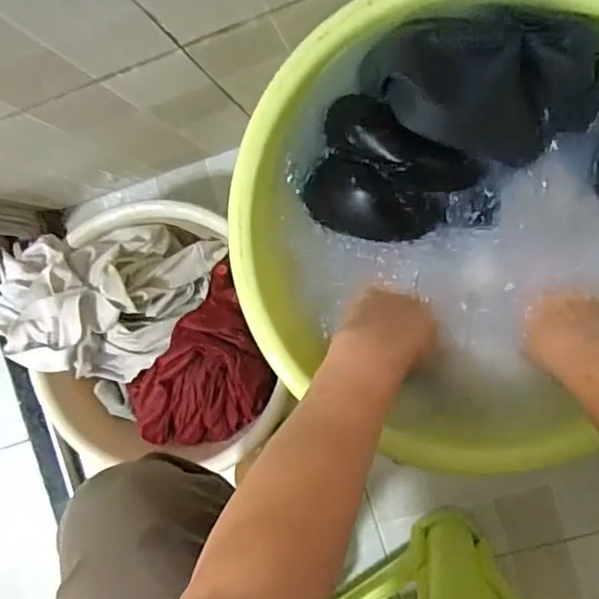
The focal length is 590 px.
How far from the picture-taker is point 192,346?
2.109ft

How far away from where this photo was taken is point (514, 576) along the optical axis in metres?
0.719

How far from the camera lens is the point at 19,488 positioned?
86.7cm

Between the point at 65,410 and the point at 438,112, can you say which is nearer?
the point at 438,112

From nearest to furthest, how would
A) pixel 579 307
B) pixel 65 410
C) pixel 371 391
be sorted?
1. pixel 371 391
2. pixel 579 307
3. pixel 65 410

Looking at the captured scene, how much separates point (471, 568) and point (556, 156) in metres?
0.468

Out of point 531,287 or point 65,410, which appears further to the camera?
point 65,410

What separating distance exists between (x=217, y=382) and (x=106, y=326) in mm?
134

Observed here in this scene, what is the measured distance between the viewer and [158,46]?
49.2 centimetres

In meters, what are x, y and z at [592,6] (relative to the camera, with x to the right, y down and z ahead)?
(0.200, -0.199, 0.399)

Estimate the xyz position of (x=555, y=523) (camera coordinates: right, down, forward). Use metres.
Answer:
(0.325, 0.283, 0.724)

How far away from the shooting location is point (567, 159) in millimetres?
432

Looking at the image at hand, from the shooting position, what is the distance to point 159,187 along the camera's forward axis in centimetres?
81.0

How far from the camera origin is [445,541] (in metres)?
0.693

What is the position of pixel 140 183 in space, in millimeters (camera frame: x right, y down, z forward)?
(-210, -154, 806)

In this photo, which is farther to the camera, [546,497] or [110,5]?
[546,497]

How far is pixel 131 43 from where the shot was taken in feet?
1.586

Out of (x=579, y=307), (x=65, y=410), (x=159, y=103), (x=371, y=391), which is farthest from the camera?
(x=65, y=410)

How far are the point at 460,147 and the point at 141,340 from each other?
1.345 ft

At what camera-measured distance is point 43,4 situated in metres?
0.422

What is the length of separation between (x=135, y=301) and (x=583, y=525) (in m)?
0.604

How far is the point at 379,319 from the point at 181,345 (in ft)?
0.957

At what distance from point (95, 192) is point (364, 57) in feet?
1.570
